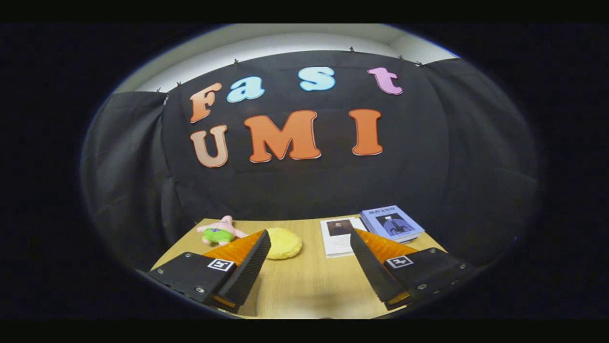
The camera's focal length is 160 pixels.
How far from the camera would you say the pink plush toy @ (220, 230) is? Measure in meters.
0.541 m
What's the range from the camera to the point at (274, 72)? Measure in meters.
0.681 m
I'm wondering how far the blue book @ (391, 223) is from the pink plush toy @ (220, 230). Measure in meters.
0.690 m
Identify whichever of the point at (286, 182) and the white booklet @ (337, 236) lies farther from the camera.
The point at (286, 182)
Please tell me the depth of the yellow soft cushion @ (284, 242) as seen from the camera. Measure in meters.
0.462 m
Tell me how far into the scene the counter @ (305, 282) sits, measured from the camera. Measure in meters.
0.358 m
